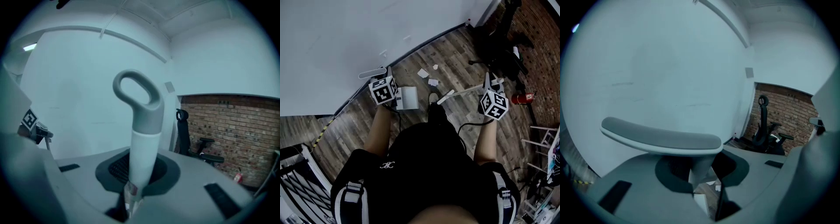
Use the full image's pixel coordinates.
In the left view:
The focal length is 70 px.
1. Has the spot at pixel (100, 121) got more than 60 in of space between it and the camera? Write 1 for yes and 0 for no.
0
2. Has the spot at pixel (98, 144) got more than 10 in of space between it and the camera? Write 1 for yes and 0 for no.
1
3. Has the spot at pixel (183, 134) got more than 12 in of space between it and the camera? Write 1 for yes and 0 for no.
1
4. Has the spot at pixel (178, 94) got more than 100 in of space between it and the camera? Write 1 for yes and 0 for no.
0
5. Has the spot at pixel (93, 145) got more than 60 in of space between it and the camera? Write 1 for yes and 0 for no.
0
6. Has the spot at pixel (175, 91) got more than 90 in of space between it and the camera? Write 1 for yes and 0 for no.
0
